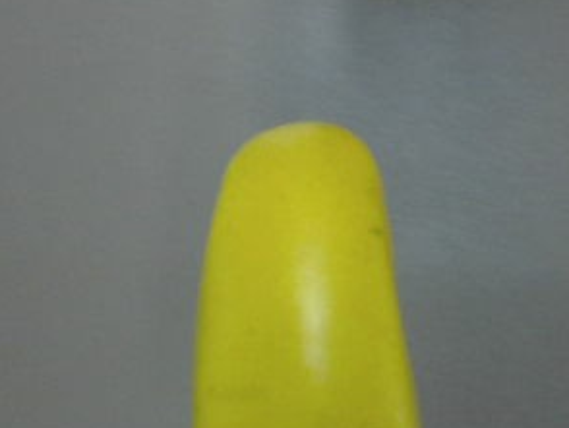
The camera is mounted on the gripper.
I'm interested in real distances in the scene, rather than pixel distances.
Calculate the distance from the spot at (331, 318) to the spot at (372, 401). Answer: Roughly 1.4 cm.
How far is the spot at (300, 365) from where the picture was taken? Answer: Roughly 13.6 cm.
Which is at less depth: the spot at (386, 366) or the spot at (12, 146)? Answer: The spot at (386, 366).
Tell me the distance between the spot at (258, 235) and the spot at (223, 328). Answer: Roughly 1.7 cm.
